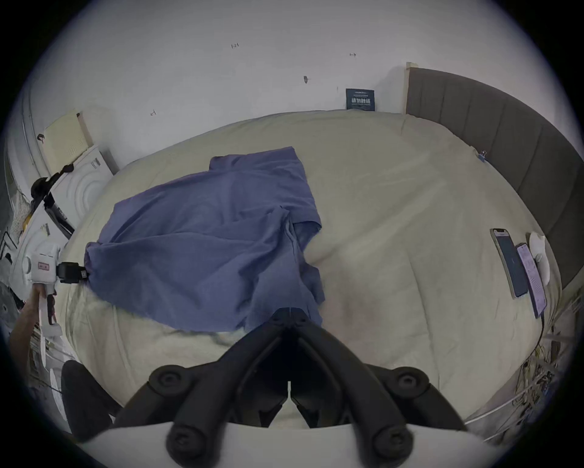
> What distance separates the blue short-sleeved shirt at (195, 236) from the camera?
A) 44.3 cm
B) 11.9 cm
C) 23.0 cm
C)
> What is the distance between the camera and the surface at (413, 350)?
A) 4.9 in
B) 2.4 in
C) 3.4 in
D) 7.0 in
A)
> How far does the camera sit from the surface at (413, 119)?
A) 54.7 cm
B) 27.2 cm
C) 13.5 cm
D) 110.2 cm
A)
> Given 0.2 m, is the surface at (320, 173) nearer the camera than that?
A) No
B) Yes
A)
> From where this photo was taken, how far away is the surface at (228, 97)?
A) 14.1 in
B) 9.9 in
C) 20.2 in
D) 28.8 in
D)
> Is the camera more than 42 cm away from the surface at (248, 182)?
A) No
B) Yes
A)
